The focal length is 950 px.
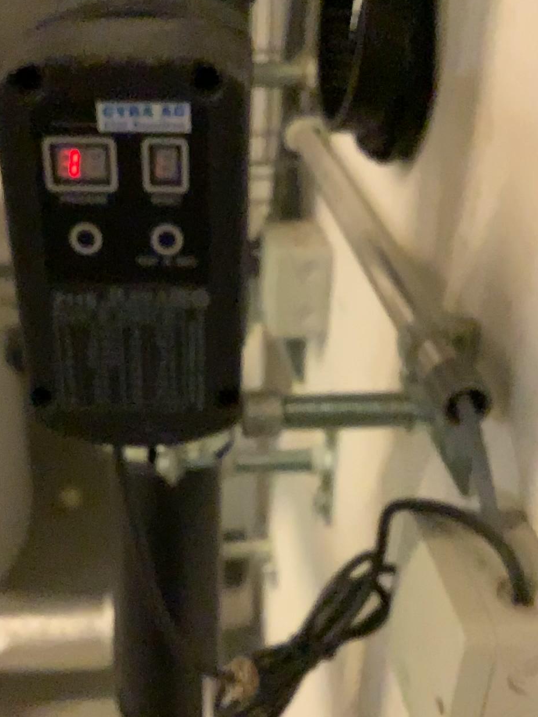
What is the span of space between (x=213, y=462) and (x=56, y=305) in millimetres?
241

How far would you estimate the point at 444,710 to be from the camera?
0.36 meters

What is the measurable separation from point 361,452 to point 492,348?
0.29 m

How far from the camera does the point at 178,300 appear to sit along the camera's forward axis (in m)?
0.29

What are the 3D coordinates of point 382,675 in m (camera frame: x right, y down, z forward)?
(0.08, 0.21, 0.64)

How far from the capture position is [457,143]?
0.49m

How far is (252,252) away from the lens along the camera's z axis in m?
0.31

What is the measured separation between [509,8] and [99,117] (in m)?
0.22

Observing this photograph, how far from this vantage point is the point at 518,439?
410mm

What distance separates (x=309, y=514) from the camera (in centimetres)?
94

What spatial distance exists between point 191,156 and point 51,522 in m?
1.53

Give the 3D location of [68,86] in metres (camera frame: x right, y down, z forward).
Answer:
(-0.06, -0.08, 0.27)

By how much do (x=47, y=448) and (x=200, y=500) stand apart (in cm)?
118

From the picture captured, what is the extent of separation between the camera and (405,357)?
0.51m

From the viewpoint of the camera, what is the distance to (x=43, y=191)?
10.8 inches

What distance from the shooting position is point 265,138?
2.60 ft

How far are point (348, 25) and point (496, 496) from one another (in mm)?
294

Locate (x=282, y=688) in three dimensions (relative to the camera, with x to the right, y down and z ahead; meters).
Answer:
(0.01, 0.16, 0.45)
